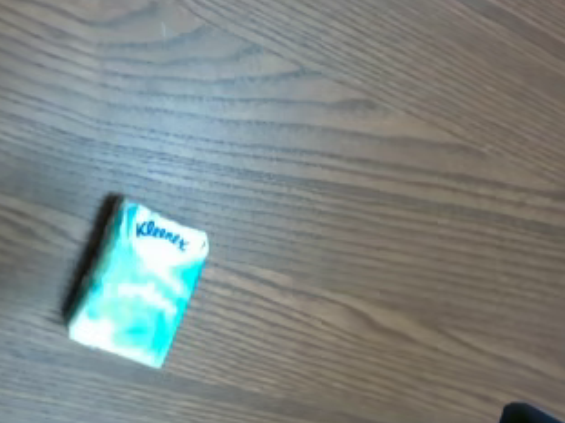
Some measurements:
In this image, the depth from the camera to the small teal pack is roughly 29.7 centimetres.
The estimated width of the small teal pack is 5.2 centimetres.
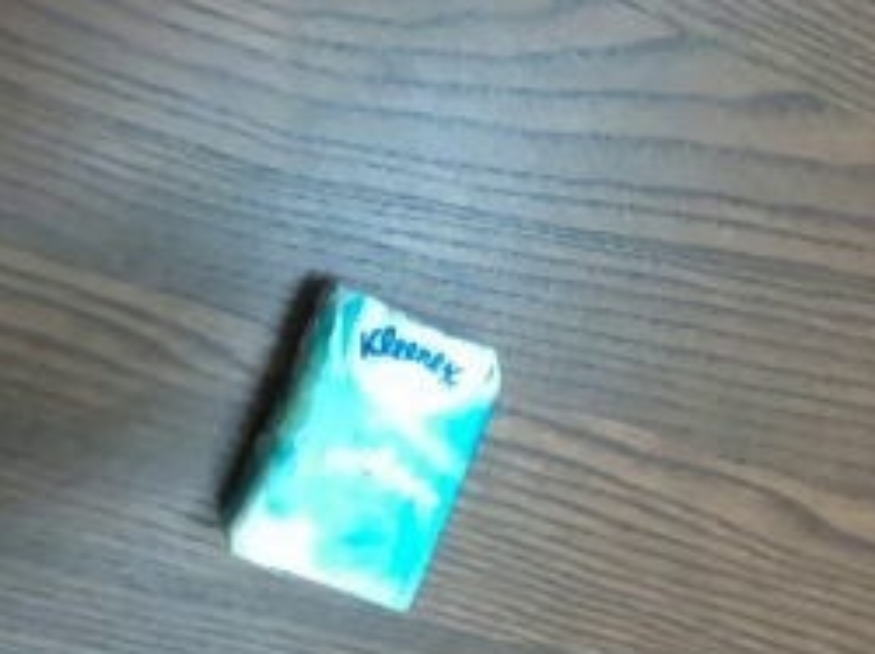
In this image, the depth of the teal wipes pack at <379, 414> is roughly 29.6 centimetres.
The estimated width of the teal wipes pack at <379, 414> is 5.3 centimetres.
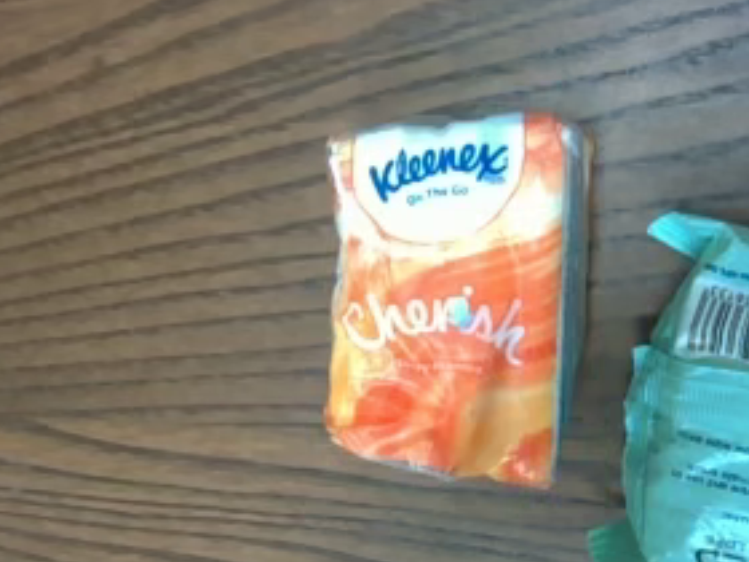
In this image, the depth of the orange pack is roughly 17.4 centimetres.
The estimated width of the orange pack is 5.1 centimetres.
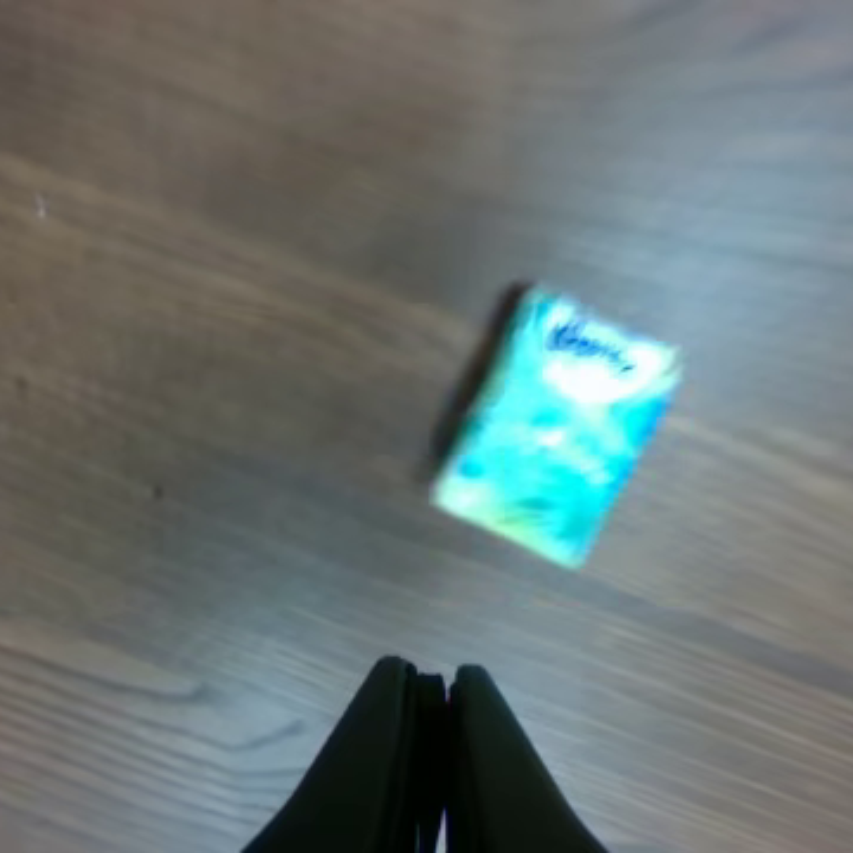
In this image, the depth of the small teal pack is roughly 23.5 centimetres.
